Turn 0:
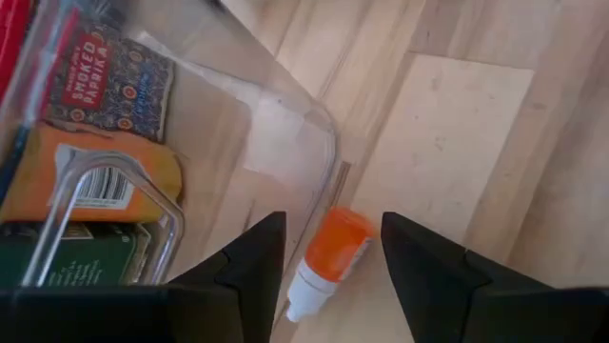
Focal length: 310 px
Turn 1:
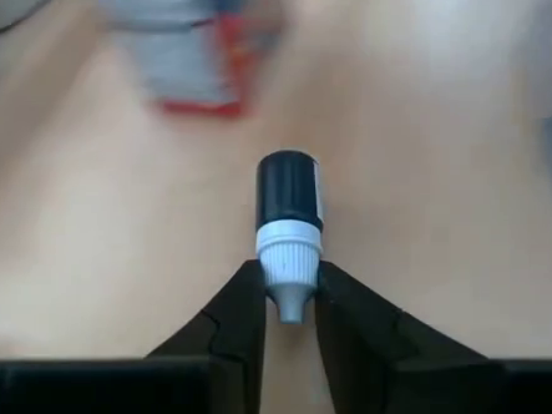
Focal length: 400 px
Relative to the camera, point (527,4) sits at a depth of 18.0 cm.
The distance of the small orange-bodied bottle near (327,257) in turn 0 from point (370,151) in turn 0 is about 4.6 cm.
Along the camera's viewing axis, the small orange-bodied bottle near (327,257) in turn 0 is 11.6 cm out.
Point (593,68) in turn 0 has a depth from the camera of 9.3 cm.
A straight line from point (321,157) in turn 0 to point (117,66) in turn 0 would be 12.8 cm long.
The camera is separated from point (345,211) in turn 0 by 12.4 cm.
